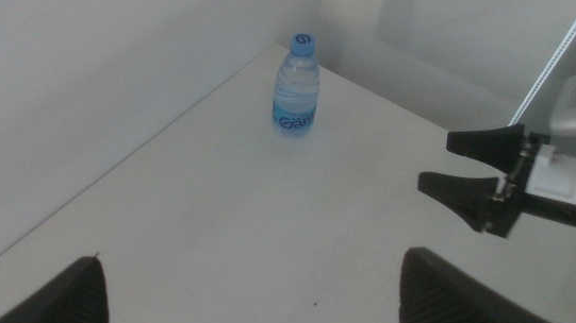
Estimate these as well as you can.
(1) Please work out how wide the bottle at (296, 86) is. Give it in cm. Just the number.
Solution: 6
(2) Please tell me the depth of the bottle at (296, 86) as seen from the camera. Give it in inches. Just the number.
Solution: 26
